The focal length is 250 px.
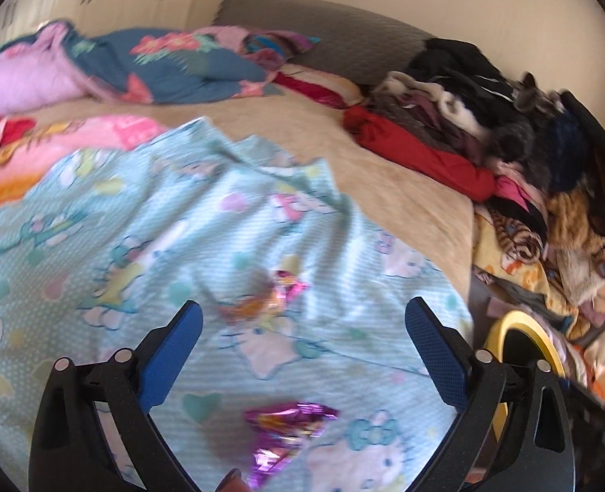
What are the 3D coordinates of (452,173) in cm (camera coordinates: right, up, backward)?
(45.0, 21.1, -63.1)

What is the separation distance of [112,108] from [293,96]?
2.286 feet

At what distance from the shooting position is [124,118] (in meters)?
0.316

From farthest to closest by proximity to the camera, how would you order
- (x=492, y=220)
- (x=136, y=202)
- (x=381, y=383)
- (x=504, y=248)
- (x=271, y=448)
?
(x=492, y=220) → (x=504, y=248) → (x=136, y=202) → (x=381, y=383) → (x=271, y=448)

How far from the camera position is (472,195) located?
0.655m

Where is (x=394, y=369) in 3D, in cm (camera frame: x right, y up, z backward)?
(8.4, -11.4, -20.0)

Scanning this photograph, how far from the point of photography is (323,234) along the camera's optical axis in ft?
0.952

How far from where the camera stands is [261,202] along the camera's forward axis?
0.949 ft

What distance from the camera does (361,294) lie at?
250 mm

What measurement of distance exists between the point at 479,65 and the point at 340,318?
1131 mm

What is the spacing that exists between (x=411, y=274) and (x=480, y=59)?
3.497ft

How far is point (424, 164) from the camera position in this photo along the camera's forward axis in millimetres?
624

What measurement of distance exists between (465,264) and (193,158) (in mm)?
494

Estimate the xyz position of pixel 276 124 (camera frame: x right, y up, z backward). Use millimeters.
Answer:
(-65, 309, -588)

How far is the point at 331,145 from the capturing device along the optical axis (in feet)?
1.899

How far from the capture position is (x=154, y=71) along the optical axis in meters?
0.456

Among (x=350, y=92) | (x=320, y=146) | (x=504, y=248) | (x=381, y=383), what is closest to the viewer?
(x=381, y=383)

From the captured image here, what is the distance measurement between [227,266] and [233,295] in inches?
1.13

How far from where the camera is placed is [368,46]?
1.015 meters

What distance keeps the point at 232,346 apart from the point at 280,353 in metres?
0.039

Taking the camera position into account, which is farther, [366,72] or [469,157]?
[366,72]

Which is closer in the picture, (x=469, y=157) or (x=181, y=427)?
(x=181, y=427)

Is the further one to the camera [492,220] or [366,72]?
[366,72]
